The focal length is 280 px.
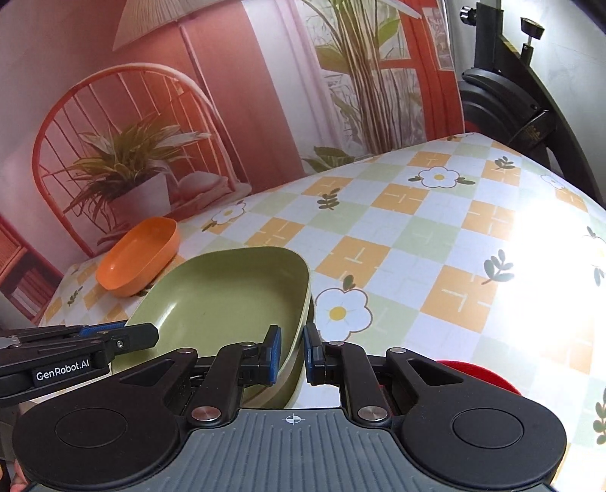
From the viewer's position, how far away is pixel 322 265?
28.7 cm

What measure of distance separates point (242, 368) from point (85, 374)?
4.41 inches

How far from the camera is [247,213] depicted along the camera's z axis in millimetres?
408

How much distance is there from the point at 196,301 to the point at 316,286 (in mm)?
113

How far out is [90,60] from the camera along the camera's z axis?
0.965ft

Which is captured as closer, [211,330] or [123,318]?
[211,330]

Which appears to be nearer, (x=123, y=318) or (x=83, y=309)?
(x=123, y=318)

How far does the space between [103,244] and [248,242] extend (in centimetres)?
44.4

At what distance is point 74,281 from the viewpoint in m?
0.475

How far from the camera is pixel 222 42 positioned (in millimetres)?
359

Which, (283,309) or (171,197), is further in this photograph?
(171,197)

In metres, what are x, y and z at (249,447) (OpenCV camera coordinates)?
(-0.008, 0.036, 0.047)

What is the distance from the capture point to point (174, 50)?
34.4 centimetres

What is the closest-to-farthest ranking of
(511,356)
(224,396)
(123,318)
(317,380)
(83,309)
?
(224,396) < (317,380) < (511,356) < (123,318) < (83,309)

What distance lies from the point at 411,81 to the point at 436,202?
345mm

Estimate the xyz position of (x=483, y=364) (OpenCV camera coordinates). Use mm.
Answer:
(142, 73, 162)

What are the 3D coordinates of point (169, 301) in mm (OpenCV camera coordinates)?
(-98, 31, 216)

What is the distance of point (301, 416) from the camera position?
5.7cm

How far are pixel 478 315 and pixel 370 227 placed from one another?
0.501ft

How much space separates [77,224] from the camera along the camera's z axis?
1.651ft

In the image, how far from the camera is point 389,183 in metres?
0.349

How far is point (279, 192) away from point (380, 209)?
0.567 ft

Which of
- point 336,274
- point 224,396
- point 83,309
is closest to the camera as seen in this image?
point 224,396
